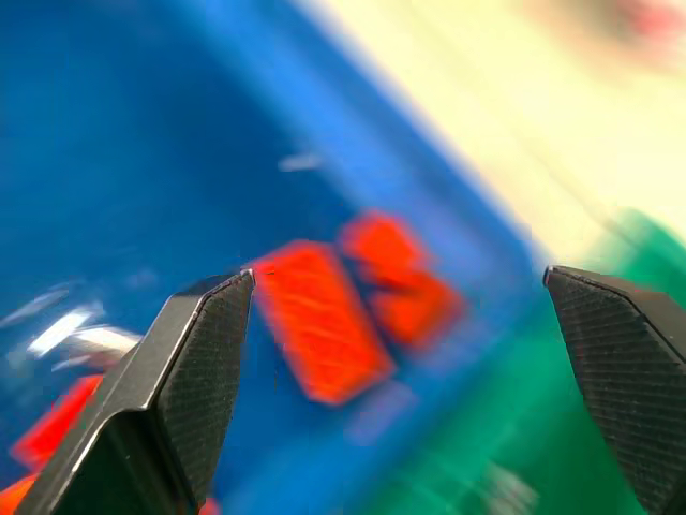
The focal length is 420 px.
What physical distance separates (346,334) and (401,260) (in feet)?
0.141

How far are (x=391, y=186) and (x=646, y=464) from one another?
0.157 m

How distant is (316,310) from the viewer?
0.569ft

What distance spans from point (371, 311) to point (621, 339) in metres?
0.112

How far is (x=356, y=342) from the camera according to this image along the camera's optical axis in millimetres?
172

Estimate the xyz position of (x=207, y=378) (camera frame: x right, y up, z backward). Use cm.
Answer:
(-2.2, -2.1, -7.2)

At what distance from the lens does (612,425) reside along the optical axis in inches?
3.06

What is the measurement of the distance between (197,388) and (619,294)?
77mm

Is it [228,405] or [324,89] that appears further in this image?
[324,89]

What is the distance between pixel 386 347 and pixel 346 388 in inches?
0.96

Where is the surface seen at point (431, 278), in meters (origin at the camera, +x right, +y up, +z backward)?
(0.042, -0.010, -0.190)

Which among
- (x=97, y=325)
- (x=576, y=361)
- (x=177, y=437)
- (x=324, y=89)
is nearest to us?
(x=177, y=437)

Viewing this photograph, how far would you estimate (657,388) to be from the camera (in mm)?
66

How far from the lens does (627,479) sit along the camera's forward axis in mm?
74

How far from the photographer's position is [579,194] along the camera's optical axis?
213 millimetres

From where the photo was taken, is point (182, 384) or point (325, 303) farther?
point (325, 303)

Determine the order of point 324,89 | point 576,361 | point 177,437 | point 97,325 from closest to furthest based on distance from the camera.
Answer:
1. point 177,437
2. point 576,361
3. point 97,325
4. point 324,89

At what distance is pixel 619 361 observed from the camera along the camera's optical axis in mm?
75

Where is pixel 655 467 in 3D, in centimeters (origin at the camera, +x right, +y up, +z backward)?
(5.1, -3.3, -6.7)

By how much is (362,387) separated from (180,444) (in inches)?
4.34

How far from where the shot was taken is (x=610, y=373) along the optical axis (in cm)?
7.7

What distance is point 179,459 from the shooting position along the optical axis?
0.062 m

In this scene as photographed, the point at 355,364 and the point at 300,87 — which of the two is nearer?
the point at 355,364
